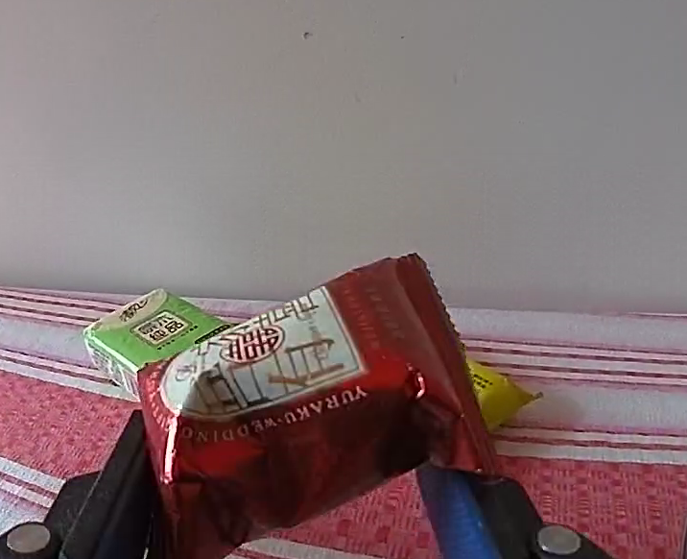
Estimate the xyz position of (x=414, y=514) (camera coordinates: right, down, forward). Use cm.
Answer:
(2.3, 7.3, 17.4)

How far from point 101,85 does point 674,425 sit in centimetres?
31.9

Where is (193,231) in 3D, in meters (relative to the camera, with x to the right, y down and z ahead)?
(-0.084, -0.027, 0.324)

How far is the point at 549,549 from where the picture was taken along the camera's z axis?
0.247 ft

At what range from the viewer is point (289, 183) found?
11.72 inches

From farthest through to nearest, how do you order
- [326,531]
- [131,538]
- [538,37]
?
[538,37] → [326,531] → [131,538]

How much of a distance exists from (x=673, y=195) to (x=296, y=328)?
236 millimetres

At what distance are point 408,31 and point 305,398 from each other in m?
0.206

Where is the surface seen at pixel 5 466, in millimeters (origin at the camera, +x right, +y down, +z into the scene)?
(-129, 73, 193)

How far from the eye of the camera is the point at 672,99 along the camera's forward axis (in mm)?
234

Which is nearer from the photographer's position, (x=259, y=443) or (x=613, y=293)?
(x=259, y=443)

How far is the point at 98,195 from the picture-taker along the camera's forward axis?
1.071 ft

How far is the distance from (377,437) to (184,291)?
0.268 meters

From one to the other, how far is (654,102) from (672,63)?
2.0 centimetres

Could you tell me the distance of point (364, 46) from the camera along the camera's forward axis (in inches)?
10.09

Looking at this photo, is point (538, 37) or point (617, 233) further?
point (617, 233)

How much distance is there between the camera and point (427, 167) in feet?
0.915

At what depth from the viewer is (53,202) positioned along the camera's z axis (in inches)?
13.23

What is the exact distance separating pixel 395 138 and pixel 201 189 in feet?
0.357

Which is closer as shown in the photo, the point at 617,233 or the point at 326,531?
the point at 326,531

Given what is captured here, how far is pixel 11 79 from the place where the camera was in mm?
300

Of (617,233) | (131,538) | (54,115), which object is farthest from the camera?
(54,115)

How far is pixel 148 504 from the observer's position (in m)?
0.090
